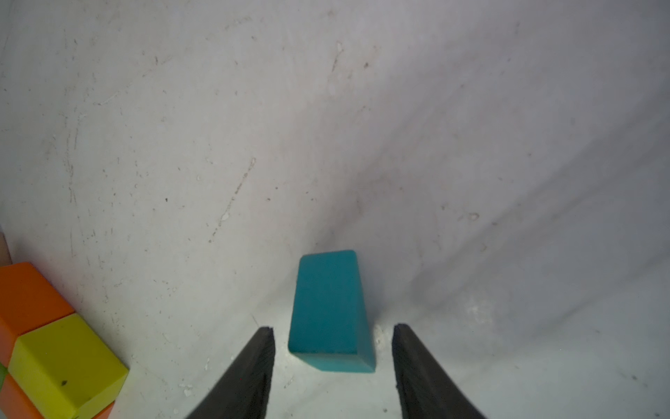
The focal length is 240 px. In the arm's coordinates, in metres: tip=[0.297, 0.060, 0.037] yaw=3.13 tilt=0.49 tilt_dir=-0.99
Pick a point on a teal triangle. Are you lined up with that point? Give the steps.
Teal triangle: pixel (328, 308)
Going straight down, the gripper lands at: (332, 338)
Gap right in the image ~ -0.004 m
Gap up in the image ~ 0.008 m
Image right, in the arm's axes = (cos(yaw), sin(yaw)) = (cos(3.13), sin(3.13)) = (-1.000, 0.012)
Image up, in the arm's axes = (-sin(yaw), cos(yaw)) = (-0.012, -1.000)
Move = gap right * image right + gap up * image up = -0.004 * (-1.000, 0.012) + 0.008 * (-0.012, -1.000) = (0.004, -0.008) m
Target = tip + move = (0.297, 0.060) + (0.004, -0.008) = (0.301, 0.052) m
Distance to move = sqrt(0.004**2 + (-0.008)**2) = 0.009 m
Lined up (within 0.02 m)? 0.009 < 0.02, so yes
